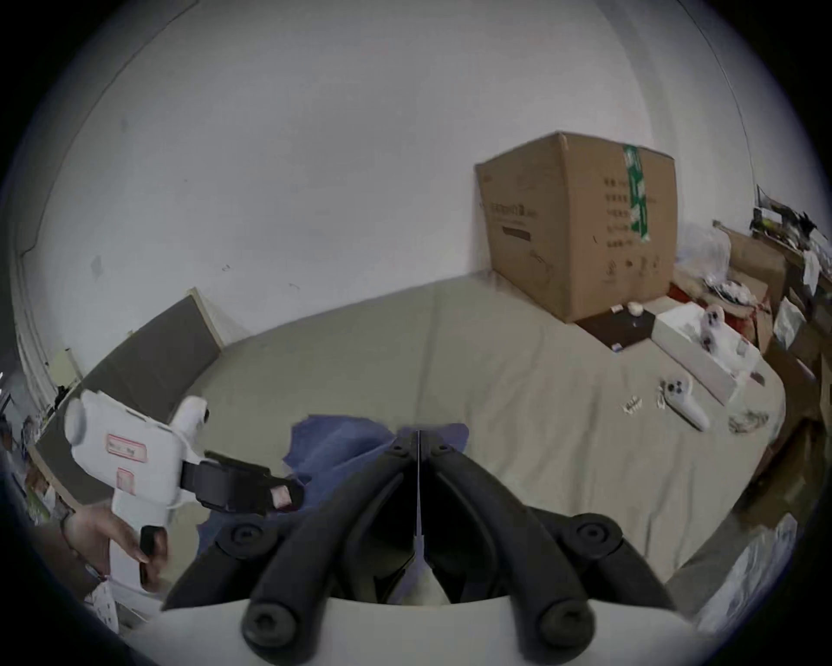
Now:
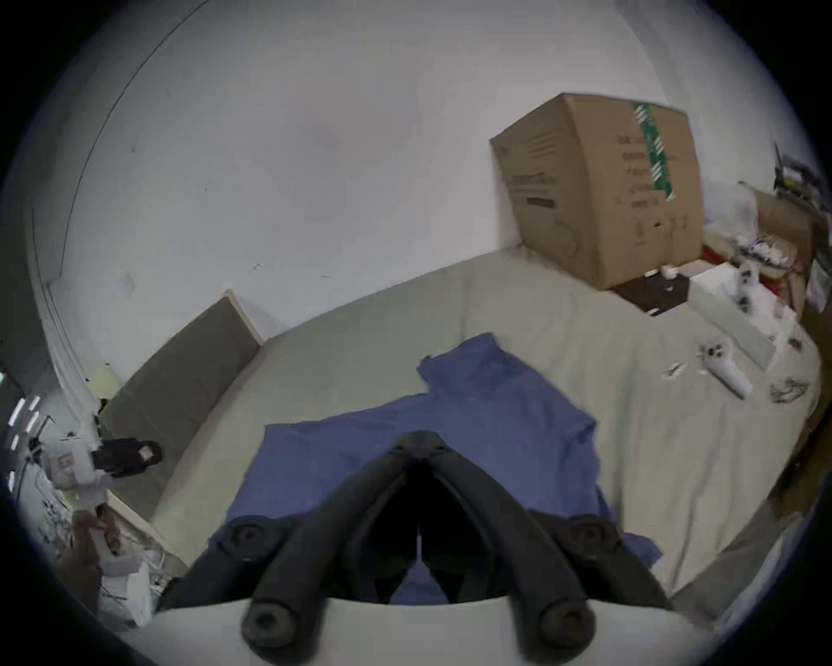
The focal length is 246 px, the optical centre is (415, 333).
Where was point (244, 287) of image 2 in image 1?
[209, 287]
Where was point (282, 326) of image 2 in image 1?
[244, 331]
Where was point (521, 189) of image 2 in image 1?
[500, 219]
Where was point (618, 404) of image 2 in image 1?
[580, 434]
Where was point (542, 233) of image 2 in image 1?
[514, 262]
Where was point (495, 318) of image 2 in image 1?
[463, 344]
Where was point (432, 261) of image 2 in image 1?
[402, 280]
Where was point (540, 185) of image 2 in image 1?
[518, 217]
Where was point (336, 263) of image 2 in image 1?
[306, 272]
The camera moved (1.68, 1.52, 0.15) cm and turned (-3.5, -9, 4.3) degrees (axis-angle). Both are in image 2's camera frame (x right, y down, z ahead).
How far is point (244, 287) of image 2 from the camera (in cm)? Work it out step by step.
Match in image 1: (209, 287)
Lens distortion: too large to triangulate
Depth ≈ 114.5 cm
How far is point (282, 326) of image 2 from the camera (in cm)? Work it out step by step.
Match in image 1: (244, 331)
Lens distortion: too large to triangulate
Depth ≈ 127.3 cm
